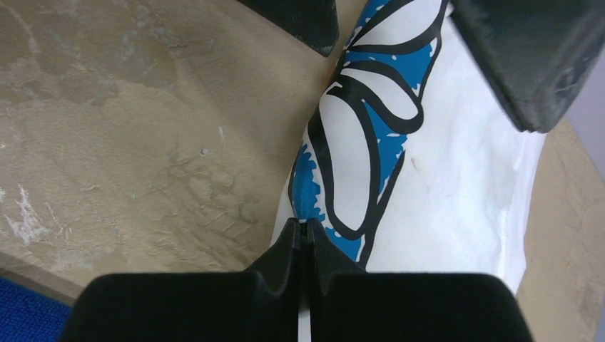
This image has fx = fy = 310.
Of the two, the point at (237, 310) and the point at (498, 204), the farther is the point at (498, 204).
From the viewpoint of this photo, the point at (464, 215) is 21 cm away.
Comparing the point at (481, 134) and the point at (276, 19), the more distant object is the point at (481, 134).
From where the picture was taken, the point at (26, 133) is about 12 cm away.
